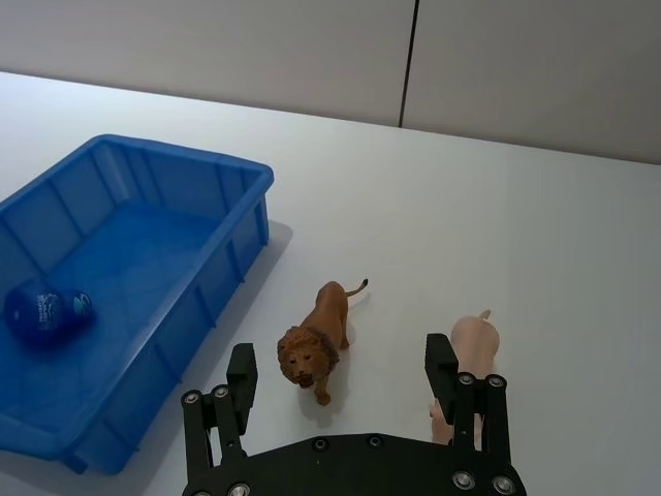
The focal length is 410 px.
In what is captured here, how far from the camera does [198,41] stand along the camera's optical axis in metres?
0.524

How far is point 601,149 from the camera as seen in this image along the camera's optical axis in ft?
1.547

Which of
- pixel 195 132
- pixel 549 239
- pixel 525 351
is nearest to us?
pixel 525 351

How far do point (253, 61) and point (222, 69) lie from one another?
5.0 cm

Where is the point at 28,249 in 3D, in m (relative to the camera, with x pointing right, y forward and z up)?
(-0.237, 0.319, -0.001)

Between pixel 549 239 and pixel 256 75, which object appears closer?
pixel 549 239

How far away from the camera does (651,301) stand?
1.042 ft

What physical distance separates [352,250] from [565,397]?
0.193m

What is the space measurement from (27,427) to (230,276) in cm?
15.6

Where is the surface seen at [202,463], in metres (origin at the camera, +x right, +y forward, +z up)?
(-0.039, 0.125, -0.066)

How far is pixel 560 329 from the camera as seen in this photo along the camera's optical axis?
0.992 ft

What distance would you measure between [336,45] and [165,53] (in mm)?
242

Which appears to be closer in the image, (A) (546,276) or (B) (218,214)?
(A) (546,276)

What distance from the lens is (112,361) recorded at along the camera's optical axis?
0.931 feet

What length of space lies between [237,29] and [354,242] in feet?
1.064

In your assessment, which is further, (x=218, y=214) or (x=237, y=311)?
(x=218, y=214)

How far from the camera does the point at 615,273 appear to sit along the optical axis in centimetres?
33.9

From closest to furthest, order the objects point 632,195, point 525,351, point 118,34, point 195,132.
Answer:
point 525,351 → point 632,195 → point 195,132 → point 118,34

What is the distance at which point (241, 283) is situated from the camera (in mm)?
339

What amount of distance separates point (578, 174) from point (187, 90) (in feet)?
1.691

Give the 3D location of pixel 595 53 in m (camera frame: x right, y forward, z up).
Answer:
(0.271, 0.409, 0.199)

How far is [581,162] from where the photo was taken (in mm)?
455

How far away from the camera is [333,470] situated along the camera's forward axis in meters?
0.104
